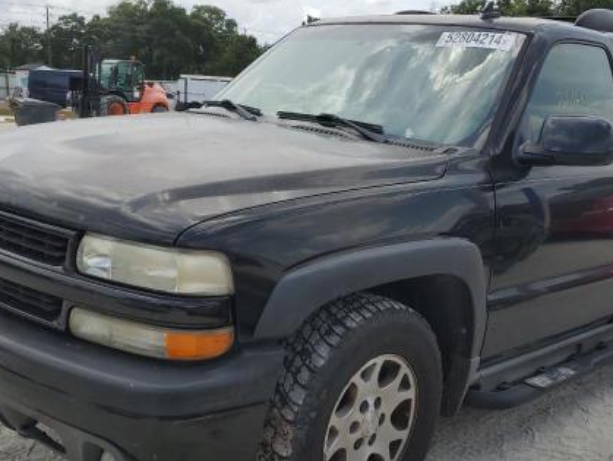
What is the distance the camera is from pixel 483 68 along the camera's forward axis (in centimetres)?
325

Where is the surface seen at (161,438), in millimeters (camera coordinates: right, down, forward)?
(-377, 541, 2083)

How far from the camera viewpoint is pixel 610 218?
3555 mm

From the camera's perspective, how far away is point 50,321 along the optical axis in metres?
2.31

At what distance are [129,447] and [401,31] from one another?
2.24 metres

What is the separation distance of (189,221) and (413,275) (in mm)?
792

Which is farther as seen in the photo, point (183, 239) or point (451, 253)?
point (451, 253)

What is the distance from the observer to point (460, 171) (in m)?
2.86

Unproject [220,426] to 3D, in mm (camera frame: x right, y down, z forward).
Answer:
(-229, 521, 2116)

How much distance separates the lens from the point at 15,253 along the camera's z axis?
2.44m

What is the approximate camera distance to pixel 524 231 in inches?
120

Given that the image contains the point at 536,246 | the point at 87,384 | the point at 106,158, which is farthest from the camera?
the point at 536,246

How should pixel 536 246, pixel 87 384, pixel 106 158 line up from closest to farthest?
pixel 87 384 → pixel 106 158 → pixel 536 246

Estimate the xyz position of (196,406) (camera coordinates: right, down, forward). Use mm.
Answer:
(-284, 454, 2068)

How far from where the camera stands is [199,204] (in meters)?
2.24

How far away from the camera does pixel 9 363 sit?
2.28 m

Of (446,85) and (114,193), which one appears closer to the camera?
(114,193)

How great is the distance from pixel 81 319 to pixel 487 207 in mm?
1477

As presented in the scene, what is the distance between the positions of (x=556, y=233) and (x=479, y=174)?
0.55 meters

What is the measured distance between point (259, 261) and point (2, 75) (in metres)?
63.8

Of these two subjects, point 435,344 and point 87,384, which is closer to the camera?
point 87,384

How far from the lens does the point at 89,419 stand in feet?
7.00

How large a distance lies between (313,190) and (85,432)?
0.94 m
